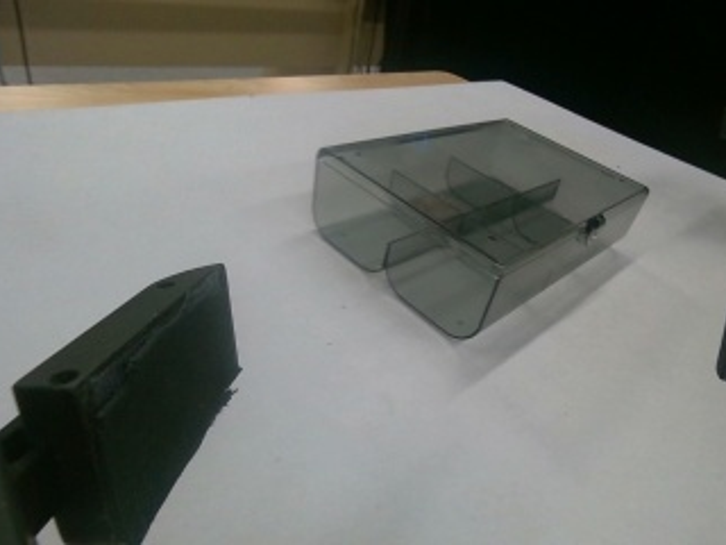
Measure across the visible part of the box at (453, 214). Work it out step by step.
Actual size ≈ 15.0 cm
Endpoints: (323, 149), (568, 272)
Size in pixels = √((568 - 323)² + (272 - 149)²) = 274 px
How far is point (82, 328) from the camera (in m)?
0.19
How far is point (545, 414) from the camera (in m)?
0.21
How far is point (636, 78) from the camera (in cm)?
97.7
